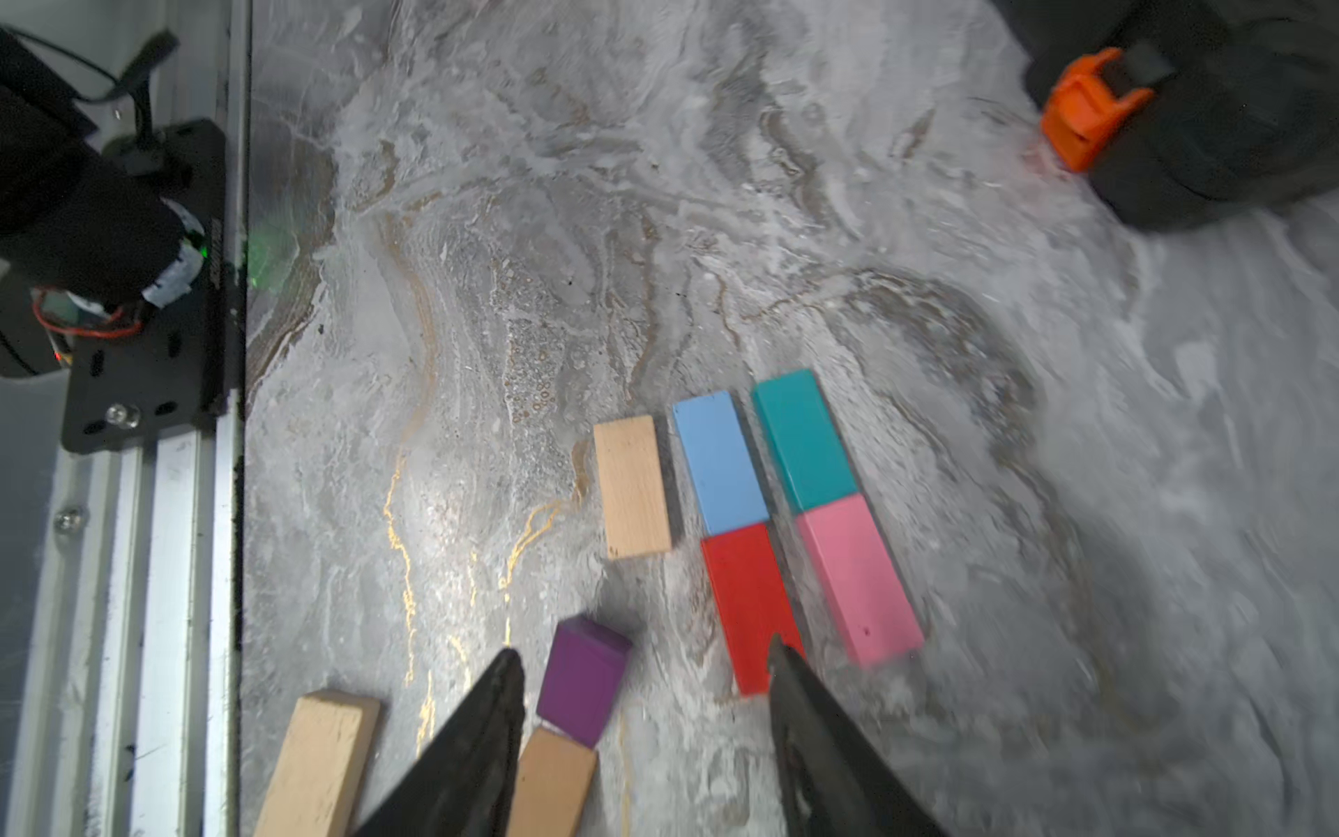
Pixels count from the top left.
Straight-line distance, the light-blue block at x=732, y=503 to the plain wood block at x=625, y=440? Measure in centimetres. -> 5.6 centimetres.
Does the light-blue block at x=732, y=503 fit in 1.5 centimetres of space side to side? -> No.
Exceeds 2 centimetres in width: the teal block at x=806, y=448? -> Yes.
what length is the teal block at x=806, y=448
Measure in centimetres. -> 5.9 centimetres.
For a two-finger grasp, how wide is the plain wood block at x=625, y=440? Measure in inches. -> 1.1 inches.
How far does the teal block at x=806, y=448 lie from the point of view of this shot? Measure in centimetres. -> 21.7 centimetres.
